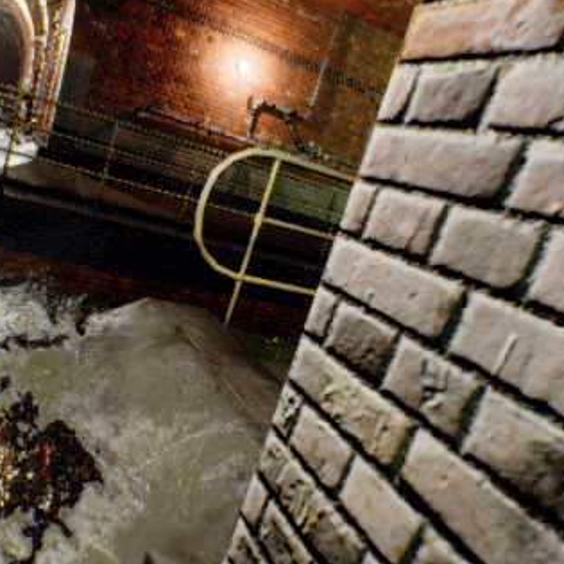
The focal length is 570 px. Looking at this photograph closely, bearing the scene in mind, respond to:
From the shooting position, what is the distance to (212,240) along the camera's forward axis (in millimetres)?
8933

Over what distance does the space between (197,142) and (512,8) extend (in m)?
9.95

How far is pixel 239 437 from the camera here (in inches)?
81.5

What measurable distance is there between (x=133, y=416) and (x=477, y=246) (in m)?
1.84

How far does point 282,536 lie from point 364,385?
31 cm

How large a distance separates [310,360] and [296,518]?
0.84ft

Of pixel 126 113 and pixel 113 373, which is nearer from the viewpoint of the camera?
pixel 113 373

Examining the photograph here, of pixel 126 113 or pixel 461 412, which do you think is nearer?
pixel 461 412

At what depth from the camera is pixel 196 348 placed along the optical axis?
110 inches

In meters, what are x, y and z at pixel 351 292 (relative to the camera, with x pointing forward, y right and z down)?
(0.94, 0.10, 0.02)

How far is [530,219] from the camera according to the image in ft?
2.28

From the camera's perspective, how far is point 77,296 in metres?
7.85

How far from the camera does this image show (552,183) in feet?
2.23

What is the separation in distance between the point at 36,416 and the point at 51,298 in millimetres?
5652

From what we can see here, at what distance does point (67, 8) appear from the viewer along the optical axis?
11.6 metres

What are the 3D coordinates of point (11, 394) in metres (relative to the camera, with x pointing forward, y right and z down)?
(2.35, -1.18, 0.49)

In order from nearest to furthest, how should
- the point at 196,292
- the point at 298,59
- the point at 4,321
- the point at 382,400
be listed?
the point at 382,400
the point at 4,321
the point at 196,292
the point at 298,59

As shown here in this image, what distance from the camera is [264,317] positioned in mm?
9367

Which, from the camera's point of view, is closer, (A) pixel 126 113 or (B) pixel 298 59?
(A) pixel 126 113

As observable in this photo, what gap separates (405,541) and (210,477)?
49.6 inches

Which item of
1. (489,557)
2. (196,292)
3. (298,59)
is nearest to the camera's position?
(489,557)

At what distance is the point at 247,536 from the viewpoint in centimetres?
105

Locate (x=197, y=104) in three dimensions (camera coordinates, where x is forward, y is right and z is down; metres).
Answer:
(10.09, -1.55, -3.16)
